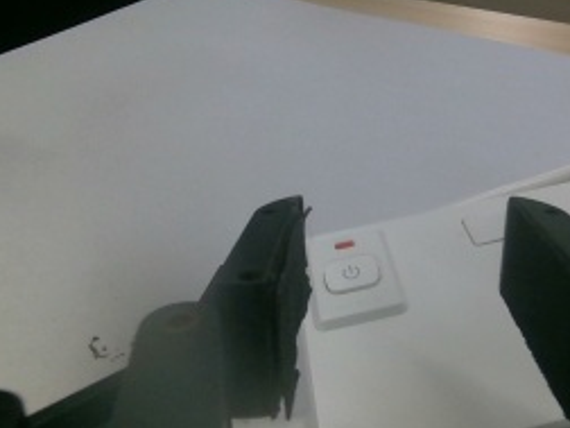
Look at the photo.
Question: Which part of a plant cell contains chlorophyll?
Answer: The chloroplasts

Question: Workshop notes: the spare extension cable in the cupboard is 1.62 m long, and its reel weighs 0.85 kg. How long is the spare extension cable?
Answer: The spare extension cable is 1.62 m long.

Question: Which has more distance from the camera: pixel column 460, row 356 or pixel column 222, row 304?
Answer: Pixel column 460, row 356.

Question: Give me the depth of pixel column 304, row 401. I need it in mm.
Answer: 158 mm or so.

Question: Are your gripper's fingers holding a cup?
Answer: No, there is no cup between the gripper's fingers.

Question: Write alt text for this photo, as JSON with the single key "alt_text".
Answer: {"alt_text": "Dark gripper fingers over a white device with a power-symbol button and a small red mark, beside a plain pale surface."}

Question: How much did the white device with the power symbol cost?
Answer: I can't tell what the device cost from the photo.

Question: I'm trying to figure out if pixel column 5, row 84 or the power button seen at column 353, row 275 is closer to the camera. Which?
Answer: Going with the power button seen at column 353, row 275.

